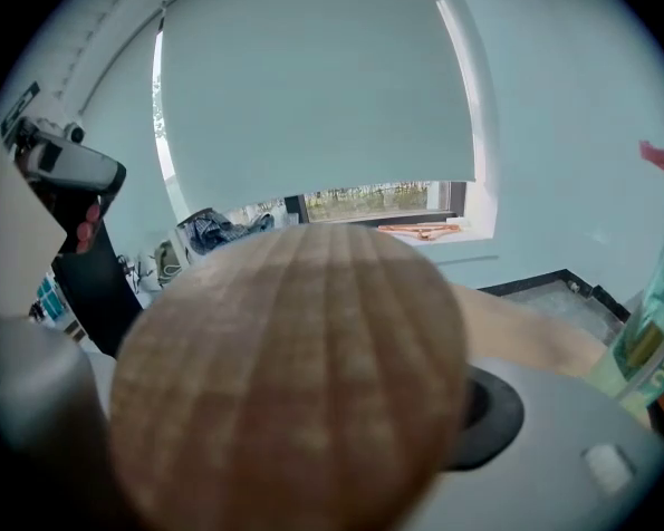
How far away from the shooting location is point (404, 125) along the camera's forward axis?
0.540 metres

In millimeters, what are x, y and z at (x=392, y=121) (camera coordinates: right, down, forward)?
(239, -598, 540)

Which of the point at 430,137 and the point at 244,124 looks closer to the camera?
the point at 430,137

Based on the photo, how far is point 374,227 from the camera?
2.920 ft

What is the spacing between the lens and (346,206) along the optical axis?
1.014 metres

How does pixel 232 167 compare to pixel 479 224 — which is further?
pixel 232 167

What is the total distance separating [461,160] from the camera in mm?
552

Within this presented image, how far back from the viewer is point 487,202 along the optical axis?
55.9cm

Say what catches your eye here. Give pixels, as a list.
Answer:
- scallop shell (284, 395)

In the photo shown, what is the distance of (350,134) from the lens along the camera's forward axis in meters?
0.598

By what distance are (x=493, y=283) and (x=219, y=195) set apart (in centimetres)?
160.4

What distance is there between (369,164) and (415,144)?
0.218m

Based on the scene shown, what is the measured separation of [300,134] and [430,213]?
77.8 cm

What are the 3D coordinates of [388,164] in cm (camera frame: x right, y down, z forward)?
(23.8, -43.2, 63.0)

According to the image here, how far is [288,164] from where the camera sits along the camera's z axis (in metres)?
0.705

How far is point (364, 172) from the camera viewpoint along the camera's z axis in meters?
0.664

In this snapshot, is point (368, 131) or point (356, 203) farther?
point (356, 203)

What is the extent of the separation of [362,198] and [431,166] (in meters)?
0.477
